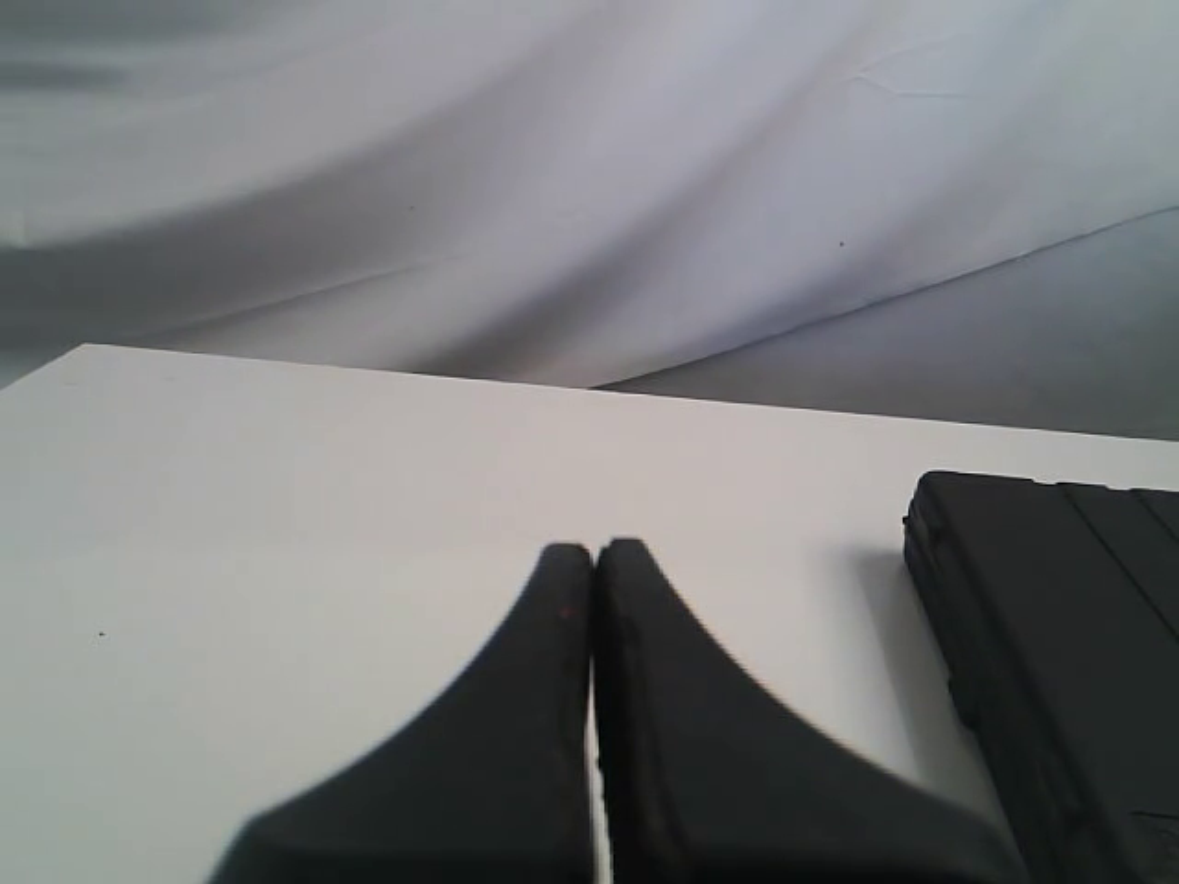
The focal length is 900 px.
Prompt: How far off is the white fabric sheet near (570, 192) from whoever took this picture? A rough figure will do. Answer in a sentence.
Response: That's 88 centimetres.

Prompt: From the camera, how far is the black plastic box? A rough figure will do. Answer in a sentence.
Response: It's about 37 centimetres away.

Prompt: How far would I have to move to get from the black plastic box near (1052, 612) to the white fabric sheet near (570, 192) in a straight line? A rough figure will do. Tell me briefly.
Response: 62 centimetres

